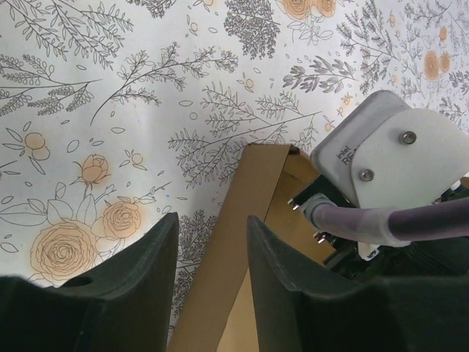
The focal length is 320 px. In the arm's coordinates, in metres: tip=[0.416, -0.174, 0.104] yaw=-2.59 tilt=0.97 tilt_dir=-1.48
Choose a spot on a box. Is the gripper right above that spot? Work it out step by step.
Box: at (275, 171)
Where the gripper would land: (144, 200)
Gap right in the picture: about 0.075 m
Gap up in the picture: about 0.022 m
Picture right, in the arm's axes = (cos(yaw), sin(yaw)) = (cos(-2.59), sin(-2.59)) = (-0.852, -0.524)
Picture up, in the arm's axes = (-sin(yaw), cos(yaw)) = (0.524, -0.852)
Move = gap right * picture right + gap up * picture up = 0.075 * (-0.852, -0.524) + 0.022 * (0.524, -0.852) = (-0.052, -0.058) m
New position = tip + move = (0.416, -0.174) + (-0.052, -0.058) = (0.364, -0.232) m
Distance to move = sqrt((-0.052)^2 + (-0.058)^2) = 0.078 m
Lined up (within 0.02 m)? 0.078 >= 0.02, so no
